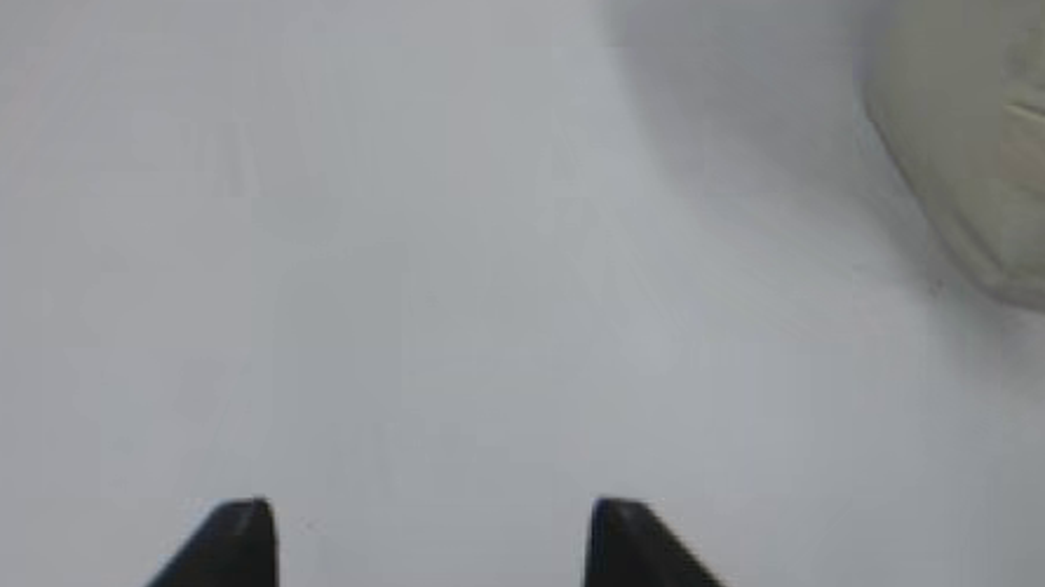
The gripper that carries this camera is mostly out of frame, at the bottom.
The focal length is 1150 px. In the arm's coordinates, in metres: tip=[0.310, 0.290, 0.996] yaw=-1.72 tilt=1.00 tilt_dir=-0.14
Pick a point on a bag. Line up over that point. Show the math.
Bag: pixel (1034, 73)
Where the gripper would land: below the image
Gap right in the image ≈ 0.186 m
Gap up in the image ≈ 0.212 m
Image right, in the arm's axes = (cos(yaw), sin(yaw)) = (cos(-1.72), sin(-1.72)) = (-0.149, -0.989)
Image up, in the arm's axes = (-sin(yaw), cos(yaw)) = (0.989, -0.149)
Move = gap right × image right + gap up × image up = 0.186 × (-0.149, -0.989) + 0.212 × (0.989, -0.149) = (0.182, -0.216) m
Target = tip + move = (0.310, 0.290) + (0.182, -0.216) = (0.492, 0.074) m
Distance to move = √(0.182² + (-0.216)²) = 0.282 m
Already lined up (within 0.02 m)? 0.282 ≥ 0.02, so no
